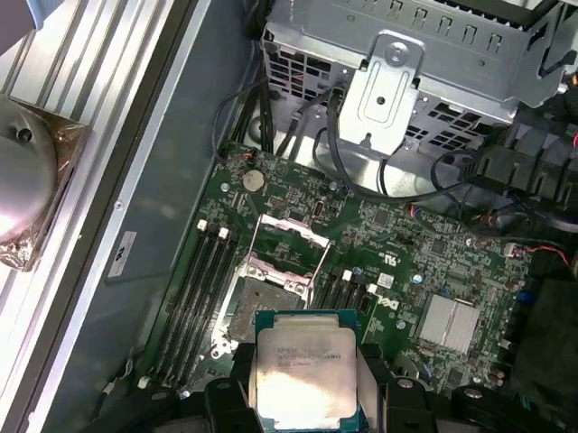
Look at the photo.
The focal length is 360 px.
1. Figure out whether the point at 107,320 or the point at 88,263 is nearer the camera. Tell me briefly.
Going with the point at 88,263.
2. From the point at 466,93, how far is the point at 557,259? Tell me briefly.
I'd say 16.2 cm.
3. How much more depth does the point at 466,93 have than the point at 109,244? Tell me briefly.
Close to 7.3 cm.
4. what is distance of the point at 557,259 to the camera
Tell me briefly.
Somewhere near 29.6 cm.
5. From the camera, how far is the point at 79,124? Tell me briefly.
I'd say 35.5 cm.
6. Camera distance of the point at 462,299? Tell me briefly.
The point at 462,299 sits about 32.4 cm away.
